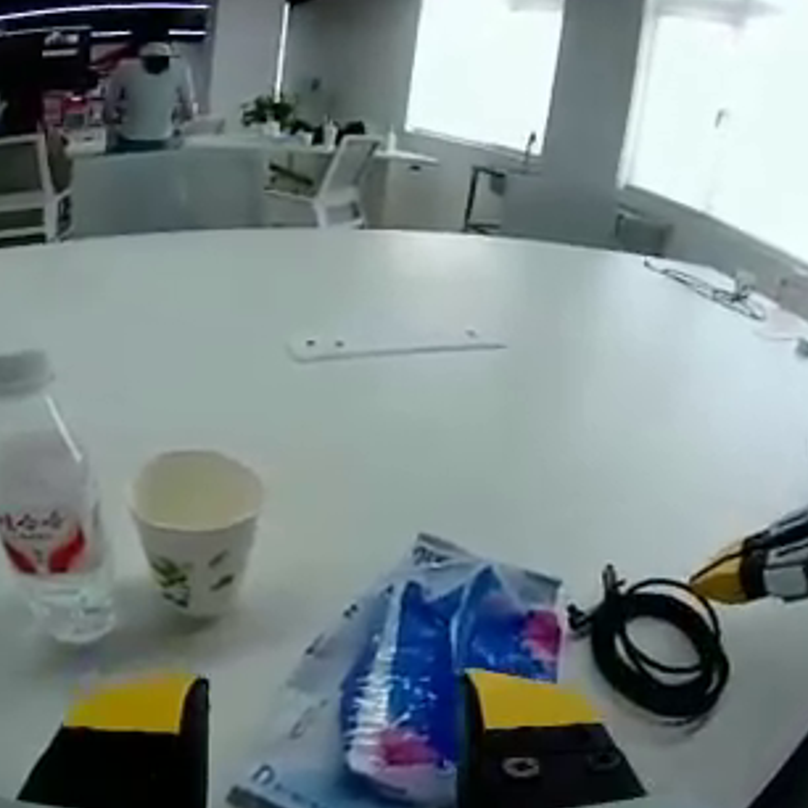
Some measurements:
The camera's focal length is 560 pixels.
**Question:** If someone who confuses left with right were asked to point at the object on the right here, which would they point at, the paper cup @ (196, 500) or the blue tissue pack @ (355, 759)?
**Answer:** The paper cup.

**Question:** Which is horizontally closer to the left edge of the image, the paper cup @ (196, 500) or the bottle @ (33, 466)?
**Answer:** The bottle.

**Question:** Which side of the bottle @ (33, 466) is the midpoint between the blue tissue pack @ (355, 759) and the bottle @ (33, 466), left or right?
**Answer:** Right.

